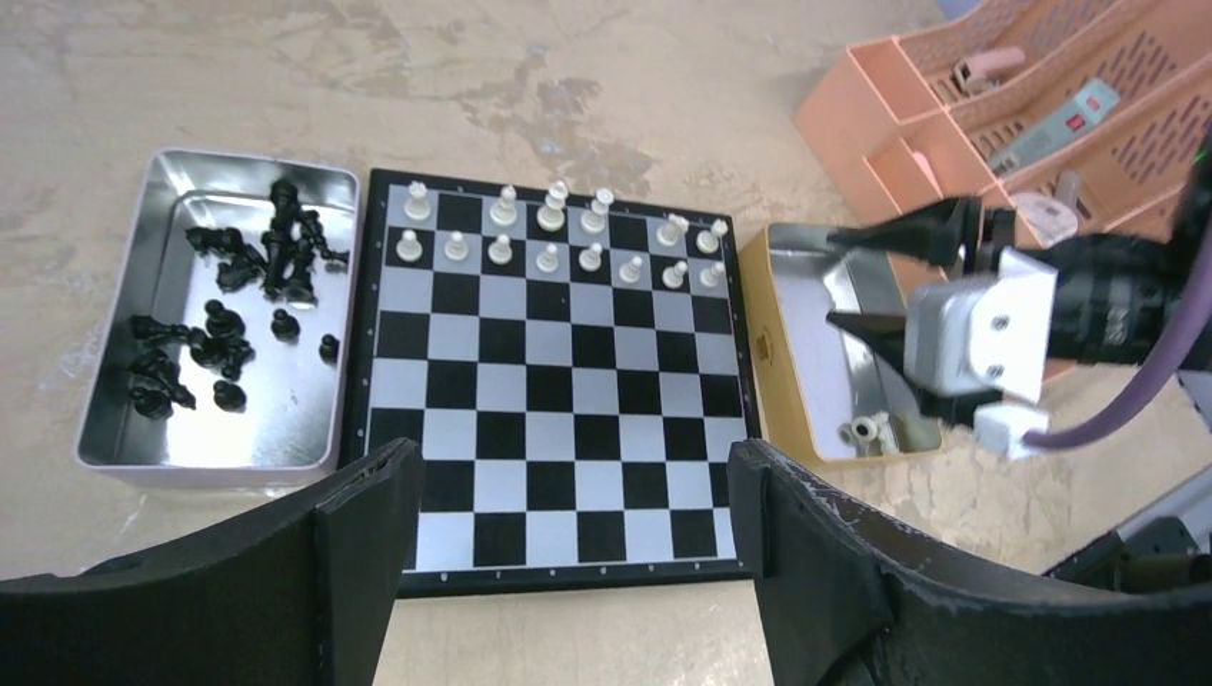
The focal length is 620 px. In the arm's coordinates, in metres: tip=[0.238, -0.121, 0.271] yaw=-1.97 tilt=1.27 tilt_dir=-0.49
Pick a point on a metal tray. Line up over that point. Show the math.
Metal tray: pixel (266, 446)
Going straight down, the gripper lands at: (482, 554)
Offset right in the image ≈ -0.130 m
Offset up in the image ≈ 0.057 m
Image right, in the arm's axes = (cos(yaw), sin(yaw)) = (cos(-1.97), sin(-1.97)) = (-0.389, -0.921)
Image up, in the arm's axes = (-sin(yaw), cos(yaw)) = (0.921, -0.389)
Move = offset right × image right + offset up × image up = -0.130 × (-0.389, -0.921) + 0.057 × (0.921, -0.389) = (0.103, 0.098) m
Target = tip + move = (0.238, -0.121) + (0.103, 0.098) = (0.341, -0.023) m
Distance to move = √(0.103² + 0.098²) = 0.142 m
Lined up to begin with (within 0.02 m)? 0.142 ≥ 0.02, so no
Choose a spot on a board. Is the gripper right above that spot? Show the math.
Board: pixel (562, 378)
Going straight down, the gripper lands at: (482, 554)
Offset right in the image ≈ 0.042 m
Offset up in the image ≈ 0.114 m
Image right, in the arm's axes = (cos(yaw), sin(yaw)) = (cos(-1.97), sin(-1.97)) = (-0.389, -0.921)
Image up, in the arm's axes = (-sin(yaw), cos(yaw)) = (0.921, -0.389)
Move = offset right × image right + offset up × image up = 0.042 × (-0.389, -0.921) + 0.114 × (0.921, -0.389) = (0.089, -0.083) m
Target = tip + move = (0.238, -0.121) + (0.089, -0.083) = (0.327, -0.204) m
Distance to move = √(0.089² + (-0.083)²) = 0.122 m
Lined up (within 0.02 m)? 0.122 ≥ 0.02, so no
